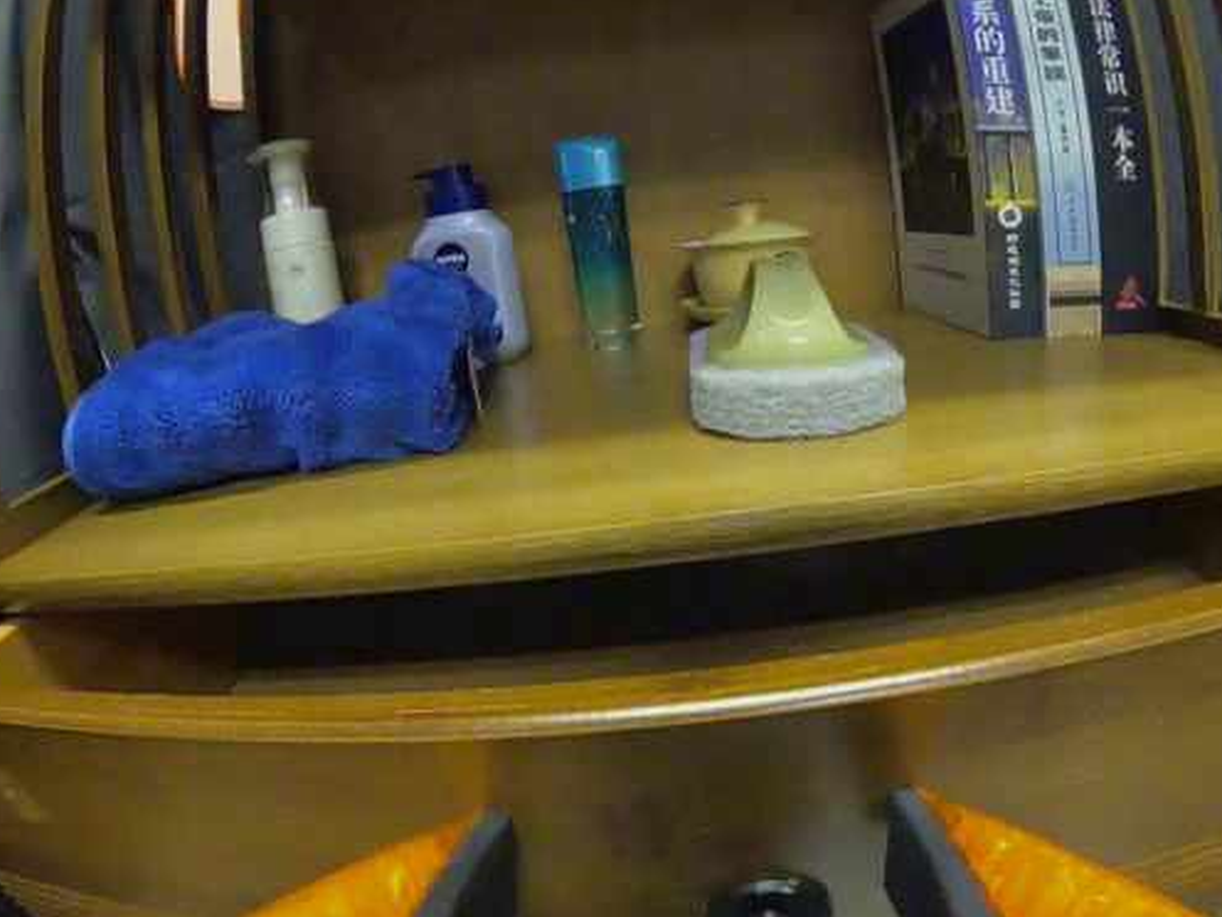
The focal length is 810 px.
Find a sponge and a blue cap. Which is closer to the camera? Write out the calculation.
Sponge: at (806, 398), depth: about 26.0 cm
Blue cap: at (587, 151), depth: about 42.1 cm
Depths: 26.0 < 42.1
Closer: sponge
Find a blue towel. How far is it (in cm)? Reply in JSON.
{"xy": [259, 398], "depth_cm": 25.6}
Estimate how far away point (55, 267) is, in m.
0.25
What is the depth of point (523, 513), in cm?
22.4
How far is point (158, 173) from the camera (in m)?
0.33
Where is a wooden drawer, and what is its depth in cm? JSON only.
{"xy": [1191, 674], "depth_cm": 13.5}
